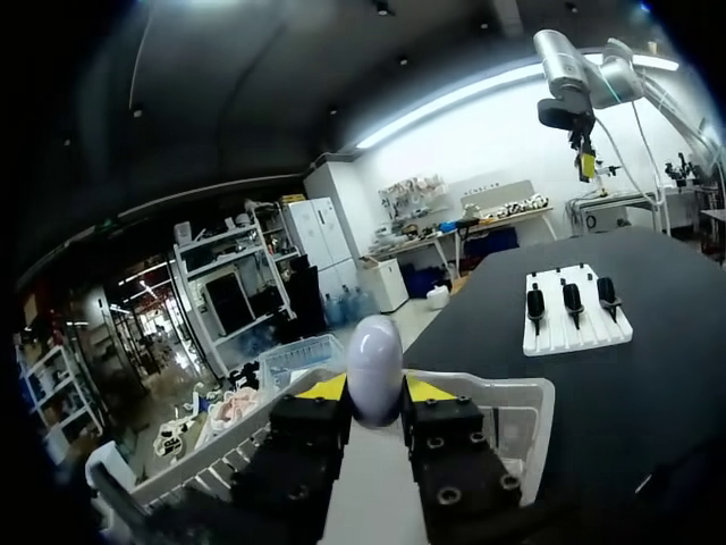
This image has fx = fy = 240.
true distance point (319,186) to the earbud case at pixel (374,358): 14.1 ft
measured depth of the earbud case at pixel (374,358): 0.3 ft
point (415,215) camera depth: 11.7 ft
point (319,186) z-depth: 12.6 ft
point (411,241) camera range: 10.9 ft
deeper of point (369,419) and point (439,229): point (439,229)
